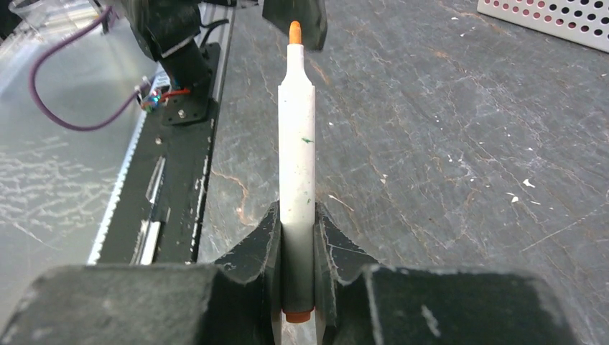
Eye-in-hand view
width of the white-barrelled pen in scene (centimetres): 1.3
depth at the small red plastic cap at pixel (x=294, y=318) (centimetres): 11.4
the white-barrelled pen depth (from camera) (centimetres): 10.4
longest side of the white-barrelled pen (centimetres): 10.7
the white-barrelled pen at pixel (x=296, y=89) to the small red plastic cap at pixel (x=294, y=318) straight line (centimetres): 8.2
